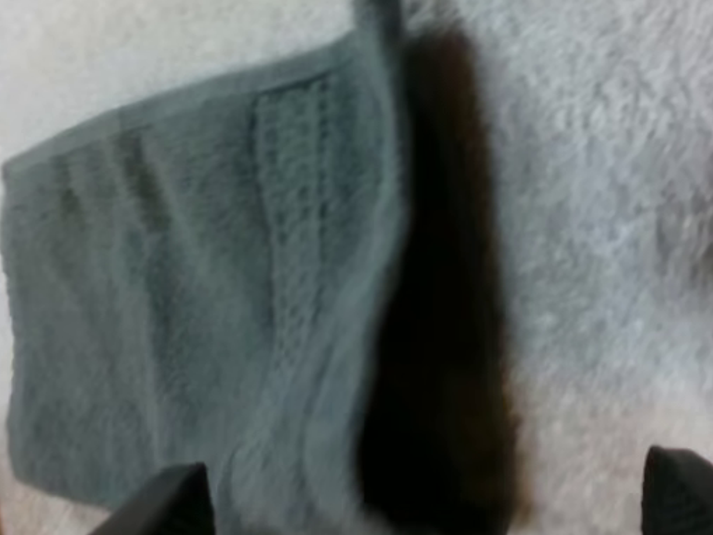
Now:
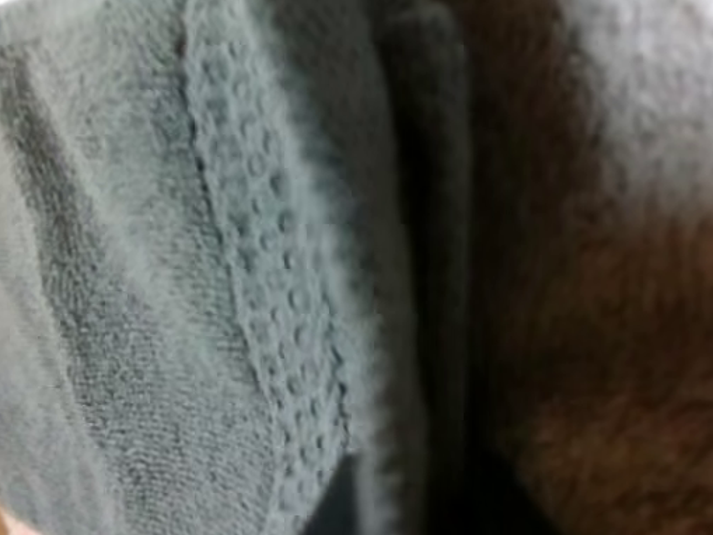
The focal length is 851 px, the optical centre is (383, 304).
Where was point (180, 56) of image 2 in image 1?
[251, 129]
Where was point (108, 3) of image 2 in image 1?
[207, 101]
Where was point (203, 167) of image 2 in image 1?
[260, 190]
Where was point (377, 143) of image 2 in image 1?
[362, 176]
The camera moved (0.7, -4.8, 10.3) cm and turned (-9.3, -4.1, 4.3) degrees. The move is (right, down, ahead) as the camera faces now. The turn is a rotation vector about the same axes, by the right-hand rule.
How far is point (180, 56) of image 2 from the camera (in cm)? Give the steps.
Same point in image 1: (251, 129)
Lens distortion: small
Corrected for the turn = (251, 129) rotated by (9.3, 4.1, -4.3) degrees = (290, -10)
Shift in x = 290 − 180 = 110 px
Pixels from centre = 290 − 383 = -93 px
Depth = (focal length × move right − pixels from centre × move ahead) / shift = (851 × 0.7 − (-93) × 10.3) / 110 = (595.7 − (-957.9)) / 110 = 1553.6 / 110 = 14.1 cm
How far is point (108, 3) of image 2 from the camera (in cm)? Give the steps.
Same point in image 1: (207, 101)
Lens distortion: small
Corrected for the turn = (207, 101) rotated by (9.3, 4.1, -4.3) degrees = (242, -36)
Shift in x = 242 − 108 = 134 px
Pixels from centre = 242 − 383 = -141 px
Depth = (focal length × move right − pixels from centre × move ahead) / shift = (851 × 0.7 − (-141) × 10.3) / 134 = (595.7 − (-1452.3)) / 134 = 2048 / 134 = 15.3 cm
